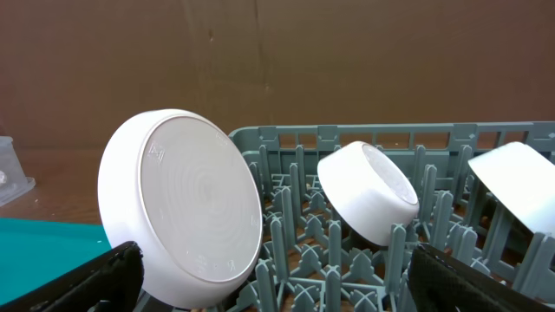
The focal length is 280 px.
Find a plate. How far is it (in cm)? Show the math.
Location: (186, 208)
Edge pixels: (121, 125), (239, 285)
Size in pixels = √((239 - 121)² + (285 - 125)²) = 199 px
Real size ≈ 16.6 cm
Depth = focal length · real size / size in pixels = 280 · 16.6 / 199 = 23.4 cm
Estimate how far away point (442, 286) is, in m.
0.077
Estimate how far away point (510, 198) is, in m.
0.246
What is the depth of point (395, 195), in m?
0.265
